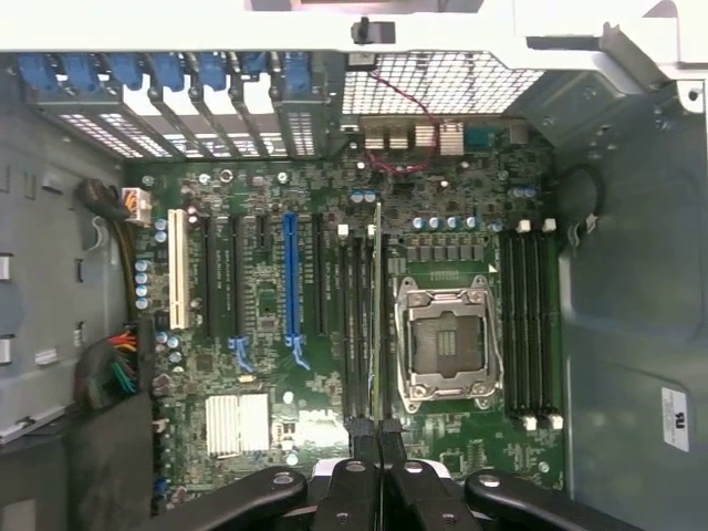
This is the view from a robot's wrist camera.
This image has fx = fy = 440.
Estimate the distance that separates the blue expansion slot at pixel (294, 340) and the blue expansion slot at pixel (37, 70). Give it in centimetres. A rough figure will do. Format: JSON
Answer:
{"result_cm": 21}
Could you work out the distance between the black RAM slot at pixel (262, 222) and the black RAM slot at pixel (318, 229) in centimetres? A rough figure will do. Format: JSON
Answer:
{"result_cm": 4}
